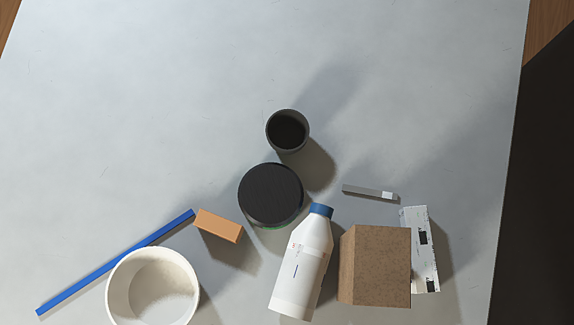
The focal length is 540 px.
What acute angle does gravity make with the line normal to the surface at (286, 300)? 19°.
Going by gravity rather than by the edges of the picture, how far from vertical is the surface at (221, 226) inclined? 90°.
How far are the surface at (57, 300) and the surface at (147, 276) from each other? 12 centimeters.
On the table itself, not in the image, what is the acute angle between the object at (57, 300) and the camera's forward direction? 55°.
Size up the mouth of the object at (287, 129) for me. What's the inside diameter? 5 centimeters.
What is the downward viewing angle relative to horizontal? 77°.
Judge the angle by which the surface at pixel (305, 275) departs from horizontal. 9°.
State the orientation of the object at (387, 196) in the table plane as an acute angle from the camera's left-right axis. 10°.
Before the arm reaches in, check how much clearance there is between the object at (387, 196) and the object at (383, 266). 6 centimeters.
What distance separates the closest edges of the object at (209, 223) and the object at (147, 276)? 4 centimeters.
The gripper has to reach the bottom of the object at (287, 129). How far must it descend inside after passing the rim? 4 centimeters.
